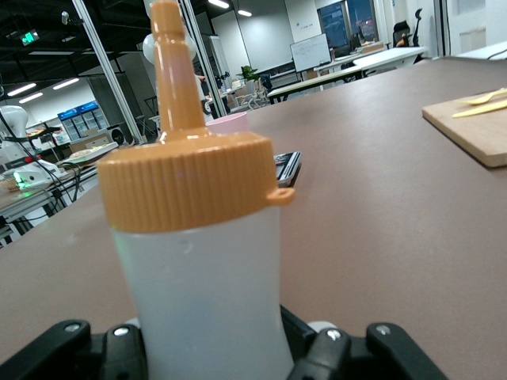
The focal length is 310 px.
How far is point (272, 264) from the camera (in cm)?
10.3
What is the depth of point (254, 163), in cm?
9.1
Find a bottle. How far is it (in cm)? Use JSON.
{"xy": [199, 294], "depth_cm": 9.0}
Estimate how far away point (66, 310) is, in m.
0.337
